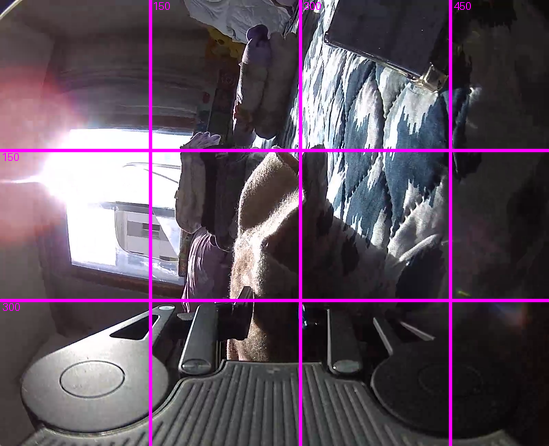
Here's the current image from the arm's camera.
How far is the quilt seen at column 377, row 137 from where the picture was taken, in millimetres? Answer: around 123 millimeters
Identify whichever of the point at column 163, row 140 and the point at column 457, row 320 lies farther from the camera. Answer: the point at column 163, row 140
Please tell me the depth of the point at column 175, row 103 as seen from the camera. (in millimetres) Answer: around 1594 millimeters
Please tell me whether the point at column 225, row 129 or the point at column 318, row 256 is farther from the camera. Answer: the point at column 225, row 129
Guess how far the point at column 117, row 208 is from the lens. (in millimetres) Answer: around 1880 millimeters
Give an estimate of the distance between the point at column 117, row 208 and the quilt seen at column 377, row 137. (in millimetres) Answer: around 2225 millimeters
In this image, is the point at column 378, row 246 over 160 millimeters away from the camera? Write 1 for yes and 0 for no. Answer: 0
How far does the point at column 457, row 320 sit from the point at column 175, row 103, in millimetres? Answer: around 1956 millimeters
